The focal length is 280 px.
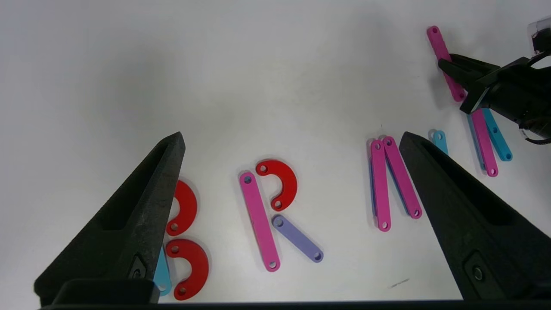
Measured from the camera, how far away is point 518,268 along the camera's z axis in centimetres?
6.9

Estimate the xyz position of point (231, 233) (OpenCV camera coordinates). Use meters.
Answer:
(-0.053, 0.103, 0.354)

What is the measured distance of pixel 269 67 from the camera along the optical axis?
37.8 centimetres

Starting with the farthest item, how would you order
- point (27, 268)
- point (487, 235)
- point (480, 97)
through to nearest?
point (480, 97) → point (27, 268) → point (487, 235)

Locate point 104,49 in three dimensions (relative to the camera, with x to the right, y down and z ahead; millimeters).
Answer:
(-204, -125, 334)

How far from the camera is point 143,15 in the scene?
346 millimetres

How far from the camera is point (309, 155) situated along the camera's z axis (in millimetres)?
384

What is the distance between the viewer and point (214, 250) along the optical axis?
0.348m

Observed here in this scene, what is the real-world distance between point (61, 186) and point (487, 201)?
38.5cm

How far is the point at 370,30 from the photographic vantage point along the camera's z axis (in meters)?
0.419

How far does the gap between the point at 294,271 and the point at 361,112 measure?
0.244 meters

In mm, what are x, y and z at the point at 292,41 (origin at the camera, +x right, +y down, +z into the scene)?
(28, -156, 388)

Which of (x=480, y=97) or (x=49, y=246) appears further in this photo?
(x=480, y=97)

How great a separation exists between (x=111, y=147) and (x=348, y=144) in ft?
1.010

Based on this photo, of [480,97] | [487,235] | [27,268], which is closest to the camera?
[487,235]

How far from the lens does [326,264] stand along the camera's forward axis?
0.382 m

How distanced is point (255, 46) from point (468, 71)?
0.306 meters

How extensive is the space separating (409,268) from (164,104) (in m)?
0.416

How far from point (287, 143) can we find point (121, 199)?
299 millimetres

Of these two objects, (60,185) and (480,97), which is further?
(480,97)

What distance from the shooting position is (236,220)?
35.7 centimetres

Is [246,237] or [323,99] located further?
[323,99]

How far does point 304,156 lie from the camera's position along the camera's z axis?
0.382m
